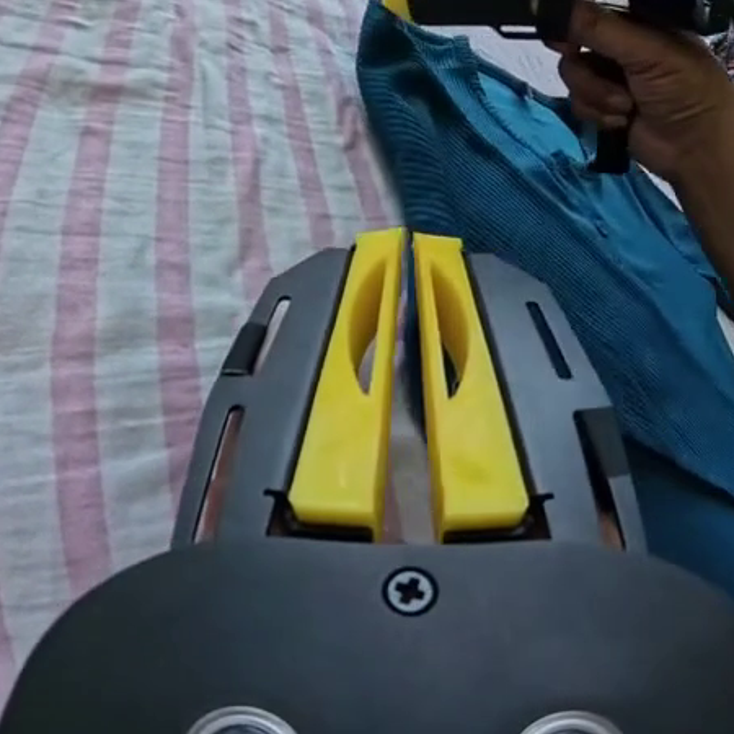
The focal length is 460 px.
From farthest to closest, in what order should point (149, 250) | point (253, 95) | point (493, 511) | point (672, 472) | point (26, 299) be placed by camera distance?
point (672, 472), point (253, 95), point (149, 250), point (26, 299), point (493, 511)

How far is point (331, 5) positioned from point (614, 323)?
44.9 centimetres

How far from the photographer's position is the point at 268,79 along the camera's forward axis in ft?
0.974

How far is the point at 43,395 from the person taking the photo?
0.161 m

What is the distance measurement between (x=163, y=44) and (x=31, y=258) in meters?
0.188

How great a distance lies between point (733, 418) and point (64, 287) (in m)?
0.770

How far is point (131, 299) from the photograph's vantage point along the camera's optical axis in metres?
0.194

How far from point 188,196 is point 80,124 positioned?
0.076 meters

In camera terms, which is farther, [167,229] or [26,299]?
[167,229]

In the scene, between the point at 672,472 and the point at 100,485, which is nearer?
the point at 100,485

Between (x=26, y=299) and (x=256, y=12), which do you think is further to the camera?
(x=256, y=12)

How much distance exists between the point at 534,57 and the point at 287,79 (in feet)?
2.039

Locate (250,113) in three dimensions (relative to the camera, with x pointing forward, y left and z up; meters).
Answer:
(0.275, 0.084, 0.169)

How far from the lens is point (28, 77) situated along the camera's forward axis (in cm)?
18.2

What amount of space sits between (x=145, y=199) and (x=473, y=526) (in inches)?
8.74

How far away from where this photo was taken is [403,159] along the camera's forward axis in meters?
0.316

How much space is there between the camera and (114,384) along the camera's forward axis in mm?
180

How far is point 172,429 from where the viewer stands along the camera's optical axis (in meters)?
0.191

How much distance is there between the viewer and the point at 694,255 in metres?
0.692

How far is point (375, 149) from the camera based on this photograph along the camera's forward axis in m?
0.330

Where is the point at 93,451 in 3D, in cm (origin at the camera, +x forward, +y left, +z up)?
(16.8, 10.8, -3.9)

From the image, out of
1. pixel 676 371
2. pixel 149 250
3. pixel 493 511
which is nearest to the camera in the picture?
pixel 493 511

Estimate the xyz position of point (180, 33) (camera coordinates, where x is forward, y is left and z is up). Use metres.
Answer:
(0.255, 0.143, 0.230)
